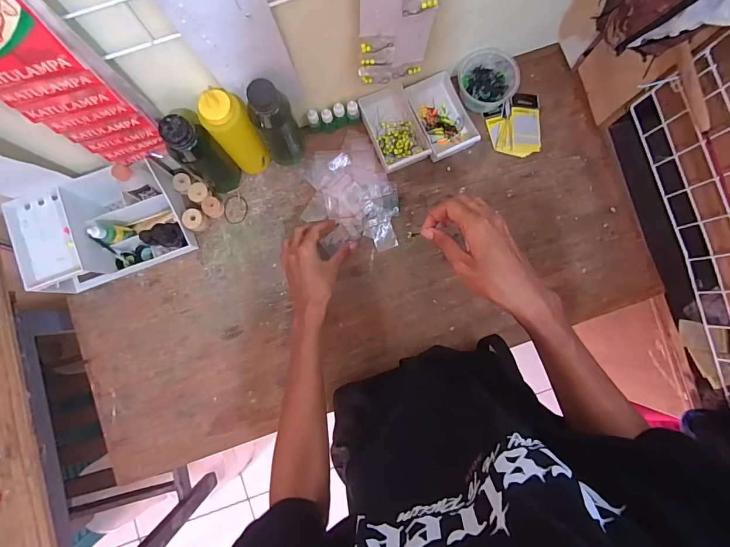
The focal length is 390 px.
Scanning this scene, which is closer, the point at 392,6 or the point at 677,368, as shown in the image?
the point at 392,6

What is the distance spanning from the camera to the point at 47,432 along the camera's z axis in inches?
24.82

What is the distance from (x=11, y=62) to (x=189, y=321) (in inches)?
16.54

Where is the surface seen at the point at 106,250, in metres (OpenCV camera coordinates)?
(-0.429, -0.038, 0.641)

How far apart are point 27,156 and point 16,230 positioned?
5.62 inches

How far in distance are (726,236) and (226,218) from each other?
80.8cm

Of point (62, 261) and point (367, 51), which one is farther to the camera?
point (62, 261)

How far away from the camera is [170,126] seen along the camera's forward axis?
50.4 cm

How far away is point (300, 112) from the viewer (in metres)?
0.636

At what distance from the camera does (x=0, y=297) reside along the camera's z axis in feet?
1.936

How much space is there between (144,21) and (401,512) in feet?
1.738

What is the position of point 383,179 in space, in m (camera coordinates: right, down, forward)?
(0.033, -0.168, 0.689)

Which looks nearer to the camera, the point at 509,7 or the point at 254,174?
the point at 509,7

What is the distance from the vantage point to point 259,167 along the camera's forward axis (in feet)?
2.216

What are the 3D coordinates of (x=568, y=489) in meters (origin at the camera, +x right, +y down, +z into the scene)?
(0.131, 0.140, 0.250)

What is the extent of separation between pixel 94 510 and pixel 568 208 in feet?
4.601

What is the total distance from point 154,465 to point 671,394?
100.1cm

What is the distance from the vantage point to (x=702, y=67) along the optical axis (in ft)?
1.816

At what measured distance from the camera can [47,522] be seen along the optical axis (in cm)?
56.2

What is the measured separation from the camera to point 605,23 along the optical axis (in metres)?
0.518

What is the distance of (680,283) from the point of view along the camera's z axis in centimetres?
70.4

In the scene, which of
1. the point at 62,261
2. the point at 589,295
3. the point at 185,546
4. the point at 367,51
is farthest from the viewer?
the point at 185,546

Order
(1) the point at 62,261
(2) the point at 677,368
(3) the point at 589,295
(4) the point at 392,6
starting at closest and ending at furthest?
(4) the point at 392,6 → (1) the point at 62,261 → (3) the point at 589,295 → (2) the point at 677,368
